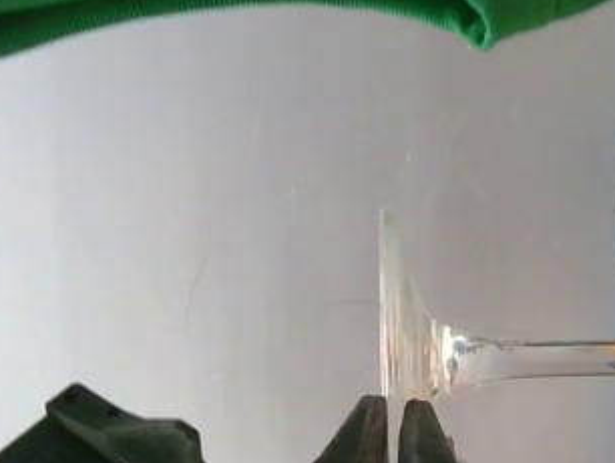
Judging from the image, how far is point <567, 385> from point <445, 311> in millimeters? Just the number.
145
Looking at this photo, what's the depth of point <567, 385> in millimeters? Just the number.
731
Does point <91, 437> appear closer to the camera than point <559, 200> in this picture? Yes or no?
yes
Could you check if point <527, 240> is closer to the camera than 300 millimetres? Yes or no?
no
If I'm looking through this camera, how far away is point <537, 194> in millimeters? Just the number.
712
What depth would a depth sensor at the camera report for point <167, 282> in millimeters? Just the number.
743
